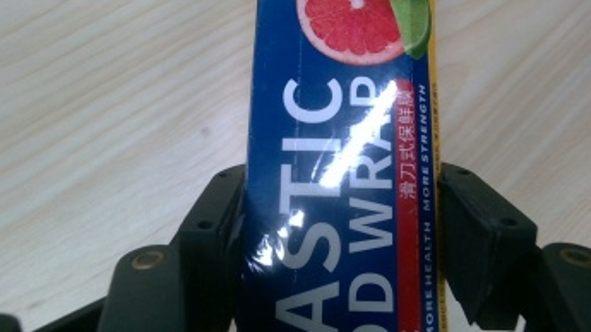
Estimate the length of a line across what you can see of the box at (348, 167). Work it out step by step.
True span ≈ 4.4 cm
Endpoints: (247, 167), (437, 167)
Span in pixels = 437 − 247 = 190 px
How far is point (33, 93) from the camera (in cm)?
13.2
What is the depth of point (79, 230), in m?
0.126
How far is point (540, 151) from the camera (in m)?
0.156
